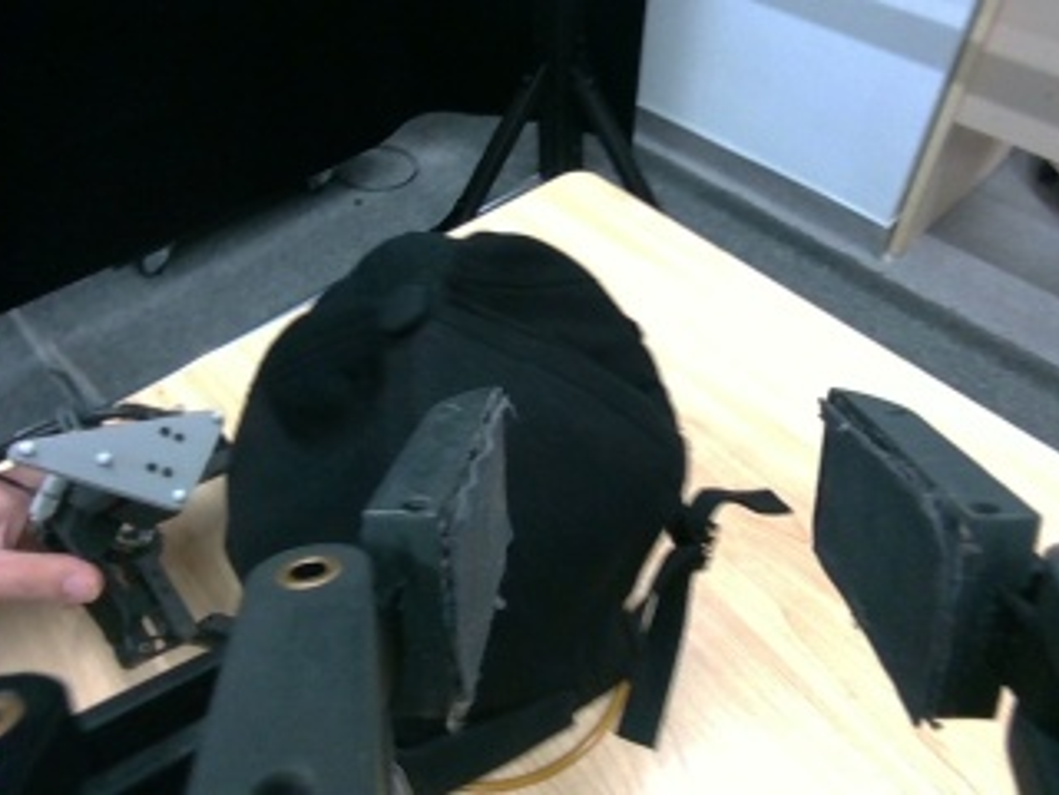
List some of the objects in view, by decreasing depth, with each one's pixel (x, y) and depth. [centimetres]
- black tripod: [564, 97]; 157.1 cm
- black fabric bag: [603, 551]; 21.4 cm

